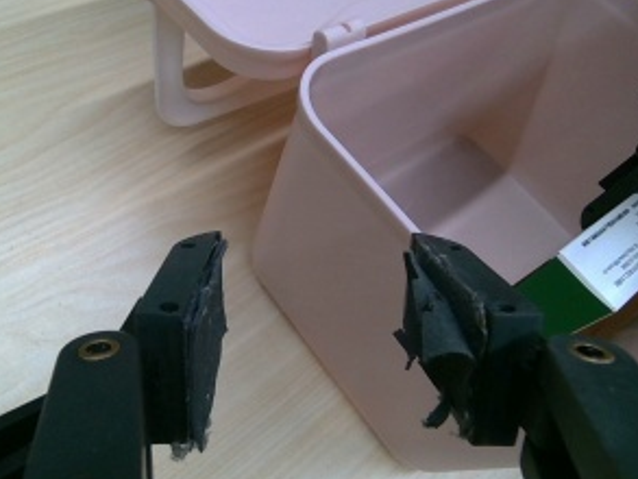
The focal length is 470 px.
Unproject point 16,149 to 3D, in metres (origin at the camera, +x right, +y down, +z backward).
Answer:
(-0.171, -0.051, -0.252)

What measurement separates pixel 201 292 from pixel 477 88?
26.9cm

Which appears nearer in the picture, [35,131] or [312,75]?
[312,75]

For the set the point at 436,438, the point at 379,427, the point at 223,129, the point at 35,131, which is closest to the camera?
the point at 436,438

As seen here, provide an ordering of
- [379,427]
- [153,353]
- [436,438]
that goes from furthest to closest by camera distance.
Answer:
1. [379,427]
2. [436,438]
3. [153,353]

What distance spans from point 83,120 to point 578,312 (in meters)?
0.274

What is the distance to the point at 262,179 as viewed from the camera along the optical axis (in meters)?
0.291

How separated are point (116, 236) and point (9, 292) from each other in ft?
0.189

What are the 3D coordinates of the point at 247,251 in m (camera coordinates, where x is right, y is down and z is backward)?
(-0.041, 0.007, -0.264)

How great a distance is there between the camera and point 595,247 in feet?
0.649

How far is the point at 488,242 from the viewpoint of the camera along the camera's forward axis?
12.58 inches

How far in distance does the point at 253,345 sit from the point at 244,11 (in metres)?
0.160

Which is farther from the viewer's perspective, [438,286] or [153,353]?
[438,286]

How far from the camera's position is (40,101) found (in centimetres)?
27.1

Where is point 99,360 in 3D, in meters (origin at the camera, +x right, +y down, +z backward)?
(-0.032, 0.018, -0.066)

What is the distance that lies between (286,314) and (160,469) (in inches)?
3.65

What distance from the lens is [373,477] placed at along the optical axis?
0.226 meters

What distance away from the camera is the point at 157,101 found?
0.245m

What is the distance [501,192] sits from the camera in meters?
0.345

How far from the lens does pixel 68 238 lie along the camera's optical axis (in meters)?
0.237

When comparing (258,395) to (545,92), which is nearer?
(258,395)

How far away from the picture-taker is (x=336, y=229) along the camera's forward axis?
17.1 cm

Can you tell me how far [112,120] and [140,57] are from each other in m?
0.059
